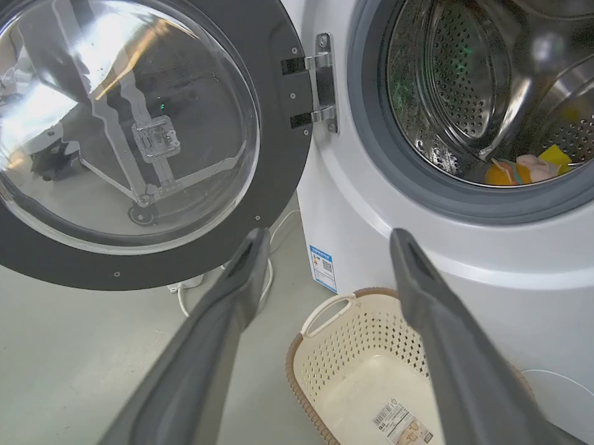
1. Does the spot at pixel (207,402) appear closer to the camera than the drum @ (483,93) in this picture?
yes
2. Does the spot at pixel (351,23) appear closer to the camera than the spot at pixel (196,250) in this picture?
yes
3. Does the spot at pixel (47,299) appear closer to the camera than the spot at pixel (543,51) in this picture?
no
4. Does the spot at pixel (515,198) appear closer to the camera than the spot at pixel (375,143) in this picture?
yes
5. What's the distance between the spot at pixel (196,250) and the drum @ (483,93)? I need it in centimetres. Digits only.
65.7
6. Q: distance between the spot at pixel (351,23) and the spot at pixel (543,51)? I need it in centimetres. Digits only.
41.4
